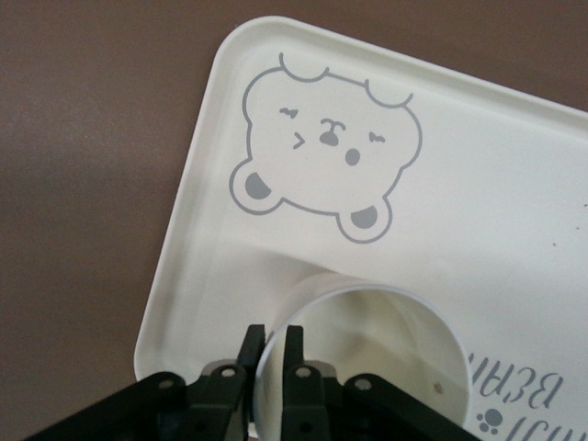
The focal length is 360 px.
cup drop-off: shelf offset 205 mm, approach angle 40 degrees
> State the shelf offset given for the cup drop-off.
The shelf offset for the cup drop-off is 205 mm.
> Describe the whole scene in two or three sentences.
A white tray with rounded corners, printed with a grey bear face and some lettering, lies on a brown surface. A white cup stands on the tray, and the black fingers of a gripper reach in from the bottom edge with one finger inside the cup's rim.
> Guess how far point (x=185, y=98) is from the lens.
19.9 cm
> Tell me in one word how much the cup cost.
Unknown
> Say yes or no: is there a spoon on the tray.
No, there isn't.
